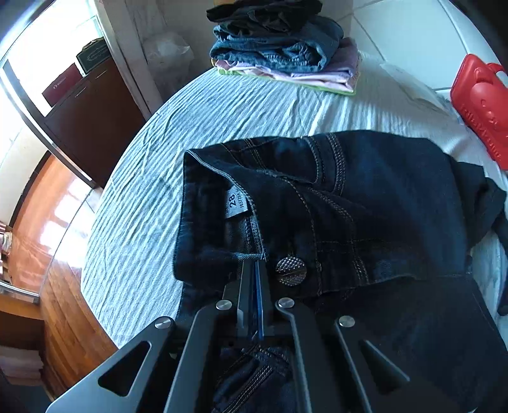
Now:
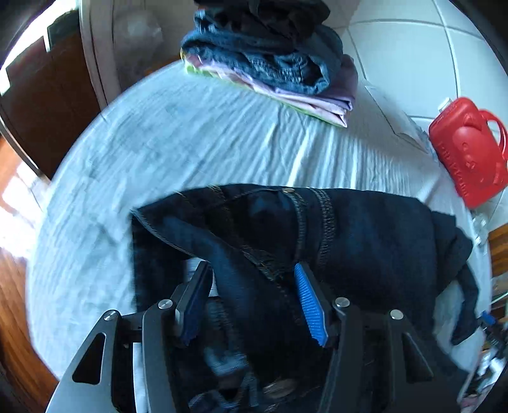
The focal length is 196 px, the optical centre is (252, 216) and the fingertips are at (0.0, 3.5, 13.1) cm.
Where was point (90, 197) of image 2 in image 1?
[151, 162]
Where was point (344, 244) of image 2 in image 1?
[357, 173]
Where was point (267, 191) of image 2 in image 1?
[287, 138]
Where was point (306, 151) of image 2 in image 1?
[322, 115]
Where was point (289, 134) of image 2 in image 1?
[307, 105]
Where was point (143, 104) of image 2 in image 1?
[188, 100]
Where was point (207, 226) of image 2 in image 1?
[242, 164]
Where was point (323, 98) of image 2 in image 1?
[327, 72]
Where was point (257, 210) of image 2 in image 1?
[280, 151]
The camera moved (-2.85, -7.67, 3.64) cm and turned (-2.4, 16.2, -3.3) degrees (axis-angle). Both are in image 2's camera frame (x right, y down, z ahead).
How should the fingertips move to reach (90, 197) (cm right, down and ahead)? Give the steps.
In image 1: (151, 162)
Lens distortion: too large to triangulate
Depth by eye: about 16.1 cm
Right of the camera: about -17.9 cm
Down from the camera: about -2.1 cm
From the fingertips = (right, down, depth) - fingertips = (-17.9, -2.1, 16.1) - (0.0, 3.5, 13.1) = (-17.9, -5.6, 3.0) cm
Between the fingers? no
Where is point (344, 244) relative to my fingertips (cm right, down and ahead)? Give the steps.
In image 1: (357, 173)
Lens distortion: too large to triangulate
Depth by eye: about 15.7 cm
Right of the camera: about 8.0 cm
Down from the camera: about 2.5 cm
From the fingertips = (right, down, depth) - fingertips = (8.0, 2.5, 15.7) - (0.0, 3.5, 13.1) = (8.0, -1.0, 2.6) cm
Between the fingers? no
